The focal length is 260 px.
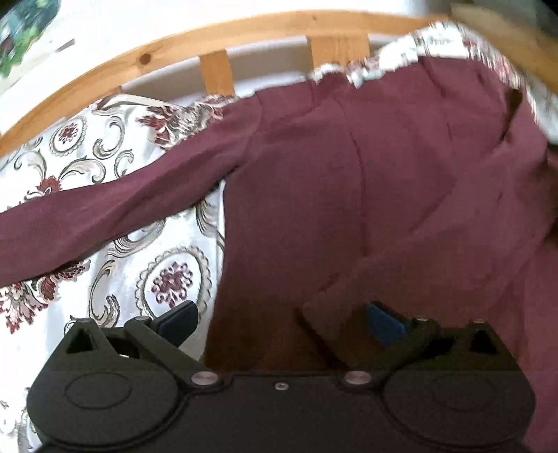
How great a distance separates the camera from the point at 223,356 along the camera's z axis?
14.7cm

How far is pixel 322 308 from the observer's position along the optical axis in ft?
0.509

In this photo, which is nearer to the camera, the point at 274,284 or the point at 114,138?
the point at 274,284

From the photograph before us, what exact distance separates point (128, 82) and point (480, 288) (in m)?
0.518

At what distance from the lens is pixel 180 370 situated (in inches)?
2.43

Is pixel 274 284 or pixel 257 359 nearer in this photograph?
pixel 257 359

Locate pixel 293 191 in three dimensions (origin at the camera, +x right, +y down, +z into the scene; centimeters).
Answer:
(0.9, -3.8, 20.0)

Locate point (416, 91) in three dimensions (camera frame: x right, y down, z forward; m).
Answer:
(0.174, -0.195, 0.267)

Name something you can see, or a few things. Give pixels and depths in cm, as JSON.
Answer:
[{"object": "curved wooden bed rail", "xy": [174, 52], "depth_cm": 30.1}, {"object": "white floral bedspread", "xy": [121, 290], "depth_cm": 18.4}]

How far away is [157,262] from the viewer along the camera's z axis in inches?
7.87

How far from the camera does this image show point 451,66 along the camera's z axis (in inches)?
9.90

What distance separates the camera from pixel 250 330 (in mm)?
155

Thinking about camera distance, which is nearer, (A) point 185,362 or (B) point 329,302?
(A) point 185,362

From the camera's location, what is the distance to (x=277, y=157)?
217 millimetres

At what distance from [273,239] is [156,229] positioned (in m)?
0.119

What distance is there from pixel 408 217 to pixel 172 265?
0.624 ft

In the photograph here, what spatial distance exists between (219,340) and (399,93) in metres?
0.334

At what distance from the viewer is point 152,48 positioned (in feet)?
0.934
